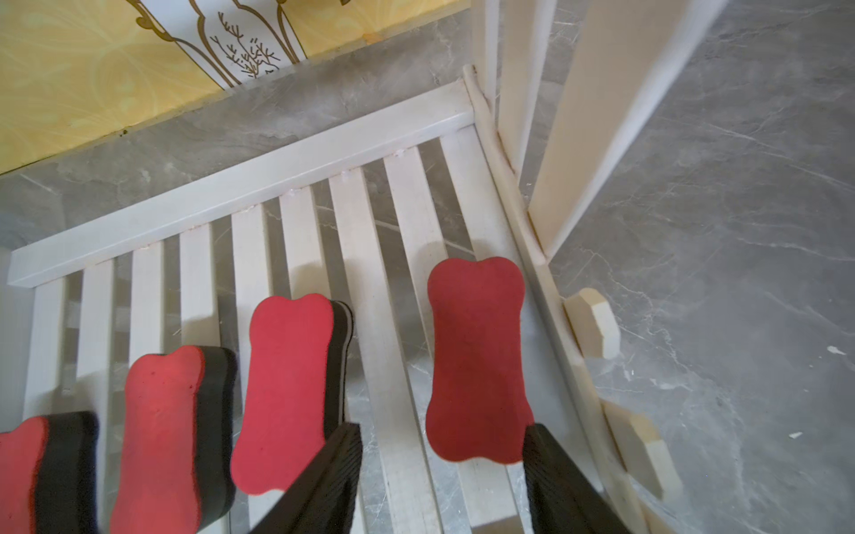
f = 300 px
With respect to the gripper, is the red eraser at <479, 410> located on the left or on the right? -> right
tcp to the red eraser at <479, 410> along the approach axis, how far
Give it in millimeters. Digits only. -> 15
